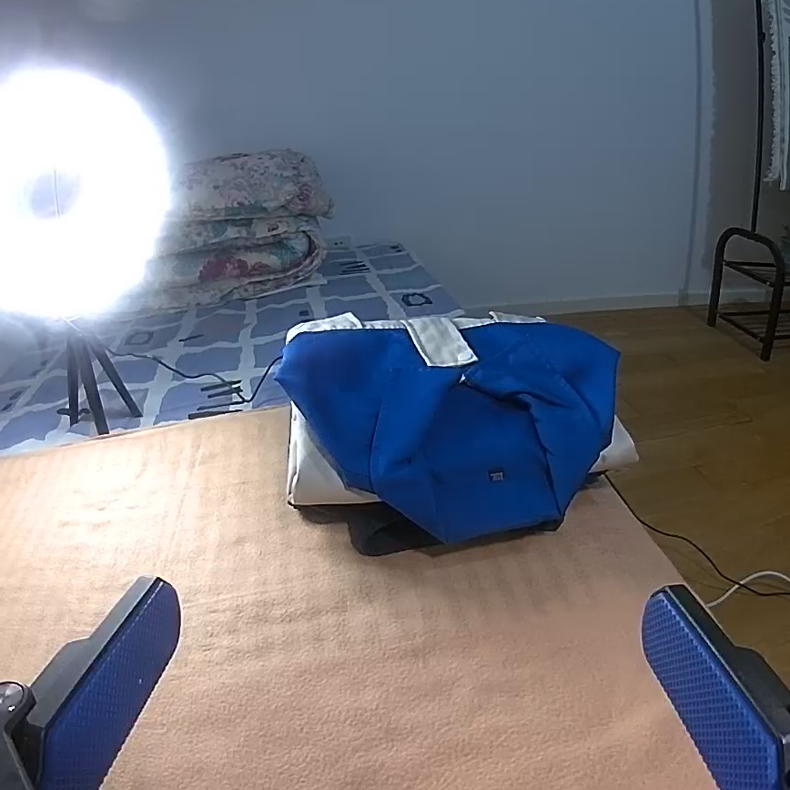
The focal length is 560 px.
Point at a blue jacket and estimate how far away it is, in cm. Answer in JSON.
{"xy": [458, 414], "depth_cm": 49.6}
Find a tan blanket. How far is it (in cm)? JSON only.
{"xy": [239, 605], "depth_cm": 43.6}
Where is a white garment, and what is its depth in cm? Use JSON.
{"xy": [312, 478], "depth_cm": 50.0}
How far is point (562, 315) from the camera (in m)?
1.971
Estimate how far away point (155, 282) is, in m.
1.158
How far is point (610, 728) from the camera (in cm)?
30.4
